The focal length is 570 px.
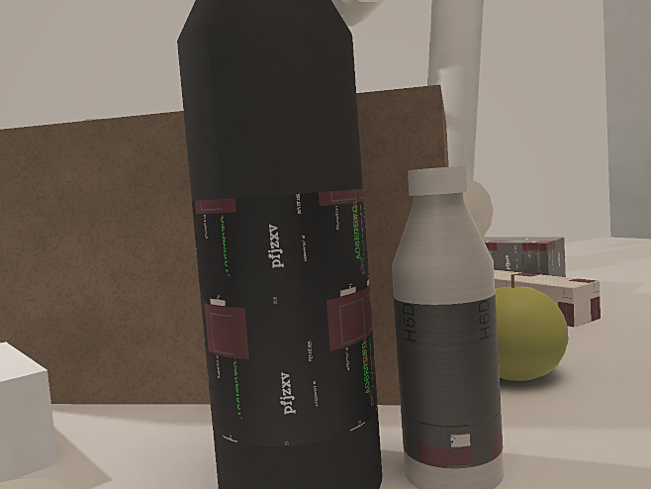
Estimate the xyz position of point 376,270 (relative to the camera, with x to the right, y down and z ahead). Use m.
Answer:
(0.036, 0.018, 0.395)

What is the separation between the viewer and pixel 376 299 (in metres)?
0.397

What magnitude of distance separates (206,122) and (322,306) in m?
0.099

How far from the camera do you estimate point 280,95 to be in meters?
0.248

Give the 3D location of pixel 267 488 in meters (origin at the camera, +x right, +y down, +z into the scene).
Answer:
(-0.027, 0.114, 0.267)

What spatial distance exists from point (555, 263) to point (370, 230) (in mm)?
400

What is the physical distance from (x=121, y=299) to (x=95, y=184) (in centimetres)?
9.0

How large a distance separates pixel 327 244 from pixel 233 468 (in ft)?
0.384

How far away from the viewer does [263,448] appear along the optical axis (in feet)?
0.871

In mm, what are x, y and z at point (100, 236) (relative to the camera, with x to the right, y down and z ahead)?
(-172, -7, 440)

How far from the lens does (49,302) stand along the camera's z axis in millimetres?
456

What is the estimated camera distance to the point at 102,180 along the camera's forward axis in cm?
43.4

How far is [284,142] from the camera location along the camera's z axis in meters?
0.250

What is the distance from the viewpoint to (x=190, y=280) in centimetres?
42.7

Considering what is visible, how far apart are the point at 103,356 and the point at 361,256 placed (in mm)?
269

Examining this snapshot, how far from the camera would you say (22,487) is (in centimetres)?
29.1

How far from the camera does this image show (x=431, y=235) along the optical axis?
10.83 inches

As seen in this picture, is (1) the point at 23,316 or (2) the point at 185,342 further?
(1) the point at 23,316

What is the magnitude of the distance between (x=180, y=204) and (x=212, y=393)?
17.9cm
